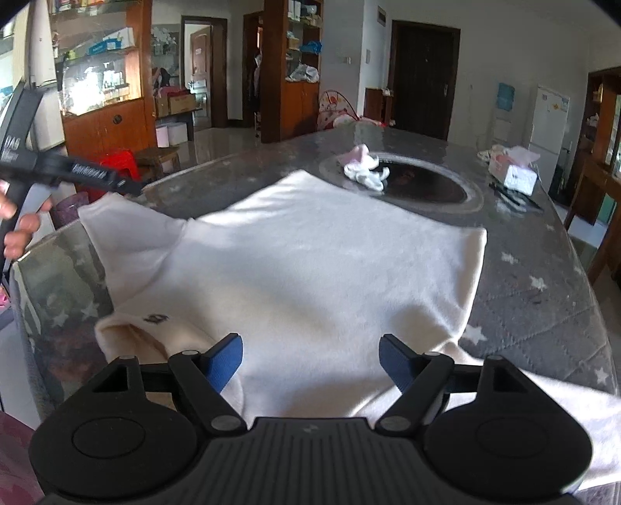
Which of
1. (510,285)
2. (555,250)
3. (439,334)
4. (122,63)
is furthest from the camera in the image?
(122,63)

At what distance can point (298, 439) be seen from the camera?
0.158ft

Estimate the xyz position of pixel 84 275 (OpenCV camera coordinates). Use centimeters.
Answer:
(-23.5, 0.7, 23.4)

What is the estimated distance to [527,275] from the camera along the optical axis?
265 mm

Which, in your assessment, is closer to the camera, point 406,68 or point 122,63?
point 122,63

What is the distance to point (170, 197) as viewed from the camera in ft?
1.253

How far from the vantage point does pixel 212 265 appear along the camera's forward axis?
238 millimetres

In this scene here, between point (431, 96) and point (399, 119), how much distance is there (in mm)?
676

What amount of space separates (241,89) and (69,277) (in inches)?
190.25

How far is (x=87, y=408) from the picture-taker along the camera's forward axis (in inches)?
1.85

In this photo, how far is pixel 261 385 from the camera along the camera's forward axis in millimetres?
158

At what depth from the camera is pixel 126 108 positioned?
1.513 metres

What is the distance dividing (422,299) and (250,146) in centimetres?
357.4

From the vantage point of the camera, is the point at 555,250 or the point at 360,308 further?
the point at 555,250

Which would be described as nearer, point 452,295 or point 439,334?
point 439,334

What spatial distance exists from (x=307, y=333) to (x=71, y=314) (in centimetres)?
21.2

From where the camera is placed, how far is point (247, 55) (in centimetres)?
357.0

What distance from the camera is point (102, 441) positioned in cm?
3.9

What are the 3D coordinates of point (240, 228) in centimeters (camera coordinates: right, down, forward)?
(-7.2, -4.1, 29.4)

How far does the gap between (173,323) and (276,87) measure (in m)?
3.476

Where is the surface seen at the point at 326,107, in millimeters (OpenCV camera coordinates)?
(230, -2161, 3457)

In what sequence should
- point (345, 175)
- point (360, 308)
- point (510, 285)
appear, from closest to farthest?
point (360, 308), point (510, 285), point (345, 175)

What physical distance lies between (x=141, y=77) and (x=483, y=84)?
4139mm
